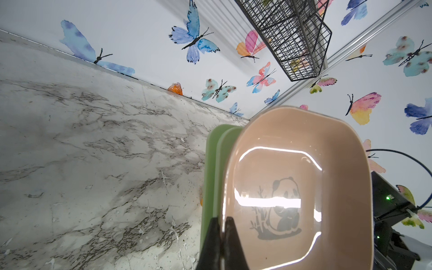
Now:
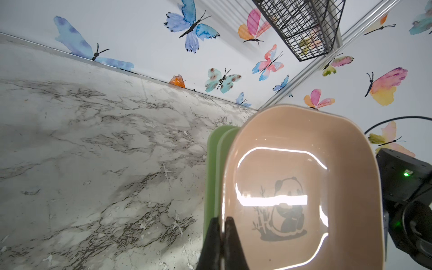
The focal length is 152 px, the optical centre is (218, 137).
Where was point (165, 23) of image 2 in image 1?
[170, 36]
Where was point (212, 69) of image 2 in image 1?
[209, 80]
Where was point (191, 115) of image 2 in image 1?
[188, 123]
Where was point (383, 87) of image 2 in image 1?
[361, 108]
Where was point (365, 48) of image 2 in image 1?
[346, 72]
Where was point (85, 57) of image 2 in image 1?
[87, 60]
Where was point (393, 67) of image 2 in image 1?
[369, 91]
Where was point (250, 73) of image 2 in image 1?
[245, 86]
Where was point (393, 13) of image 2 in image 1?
[371, 45]
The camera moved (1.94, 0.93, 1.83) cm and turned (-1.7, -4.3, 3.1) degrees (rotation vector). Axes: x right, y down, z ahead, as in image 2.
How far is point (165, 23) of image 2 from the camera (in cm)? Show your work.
Same point in image 1: (170, 36)
Lens distortion: small, but non-square pixels can throw off triangulation
Estimated depth ≈ 33.1 cm
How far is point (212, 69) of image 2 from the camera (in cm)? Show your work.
Same point in image 1: (209, 80)
Lens distortion: small, but non-square pixels can throw off triangulation
Estimated depth ≈ 49.2 cm
